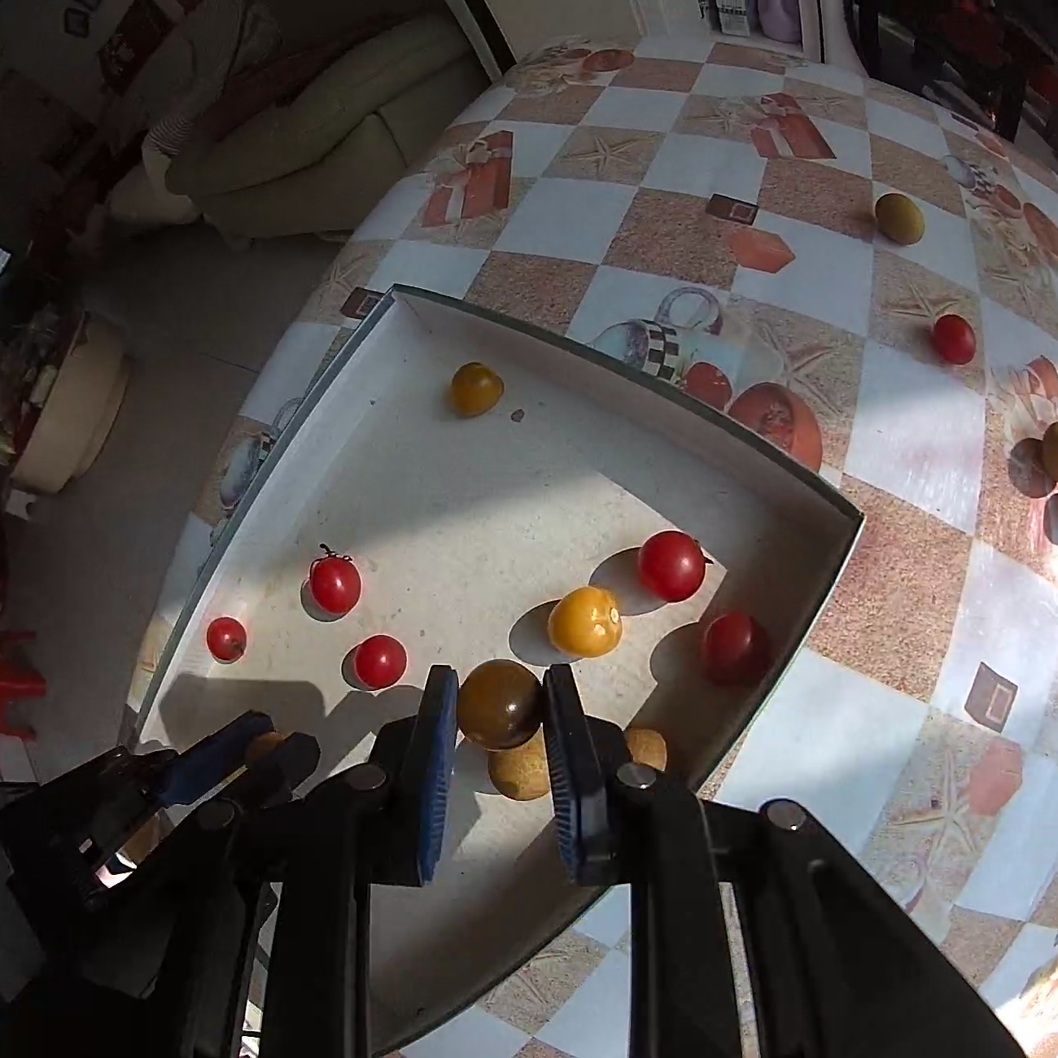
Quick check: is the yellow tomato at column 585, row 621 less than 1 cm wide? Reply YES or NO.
NO.
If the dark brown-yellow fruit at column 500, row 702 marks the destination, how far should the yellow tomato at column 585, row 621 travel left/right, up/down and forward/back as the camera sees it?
2.7 cm left, 1.3 cm down, 4.1 cm back.
